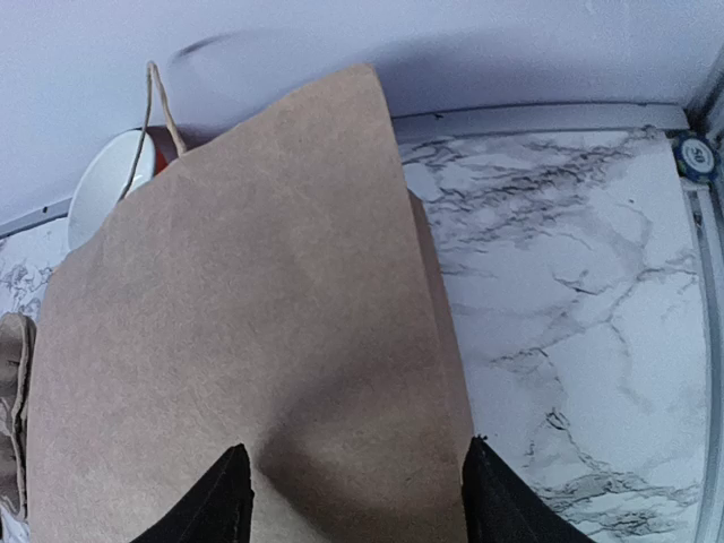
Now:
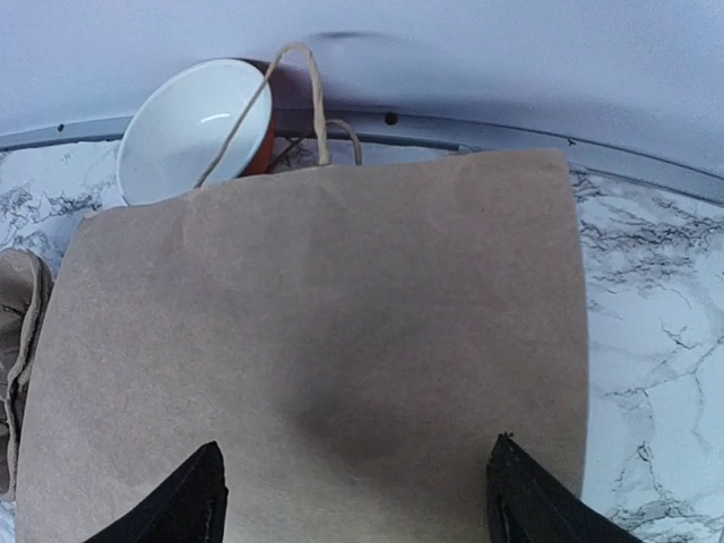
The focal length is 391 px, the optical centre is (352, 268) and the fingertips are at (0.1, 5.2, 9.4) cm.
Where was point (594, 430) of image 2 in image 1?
[483, 402]
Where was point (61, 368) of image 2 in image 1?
[41, 395]
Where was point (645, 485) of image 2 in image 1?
[567, 458]
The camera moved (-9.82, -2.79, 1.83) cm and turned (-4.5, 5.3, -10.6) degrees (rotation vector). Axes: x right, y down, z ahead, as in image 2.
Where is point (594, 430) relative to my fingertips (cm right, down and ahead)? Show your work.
Match in image 1: (483, 402)
Lens distortion: too large to triangulate
Depth ~ 17.8 cm
Right of the camera ~ 13.6 cm
Down from the camera ~ 9.1 cm
Offset = (right, down, depth) - fingertips = (13.6, 9.1, 17.8) - (0.1, 5.2, 9.4) = (13.5, 3.9, 8.4) cm
Between the fingers? no
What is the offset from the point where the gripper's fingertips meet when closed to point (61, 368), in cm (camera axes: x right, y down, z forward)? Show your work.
Match in image 1: (41, 395)
Lens distortion: too large to triangulate
Depth ~ 15.7 cm
Right of the camera ~ -14.9 cm
Down from the camera ~ 5.1 cm
Offset = (right, down, depth) - fingertips = (-14.9, 5.1, 15.7) - (0.1, 5.2, 9.4) = (-15.0, -0.1, 6.3) cm
Between the fingers? no
